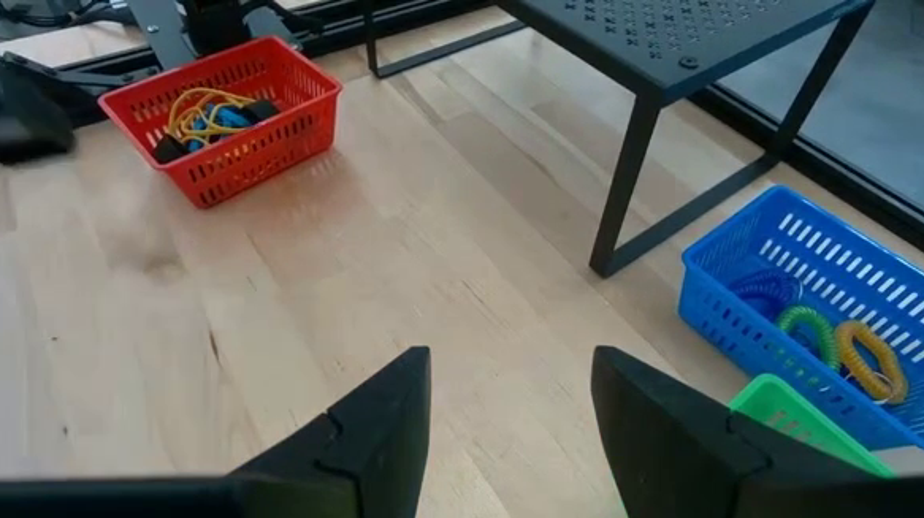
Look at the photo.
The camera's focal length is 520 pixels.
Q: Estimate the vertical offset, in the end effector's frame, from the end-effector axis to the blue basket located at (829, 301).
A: down by 0.081 meters
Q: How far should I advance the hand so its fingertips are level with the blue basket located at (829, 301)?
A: roughly 0.231 meters
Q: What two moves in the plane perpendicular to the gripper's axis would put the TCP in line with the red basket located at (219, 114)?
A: left by 0.214 meters / up by 0.037 meters
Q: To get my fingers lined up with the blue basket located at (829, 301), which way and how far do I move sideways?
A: right by 0.238 meters
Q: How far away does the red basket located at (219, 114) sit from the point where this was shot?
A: roughly 0.415 meters
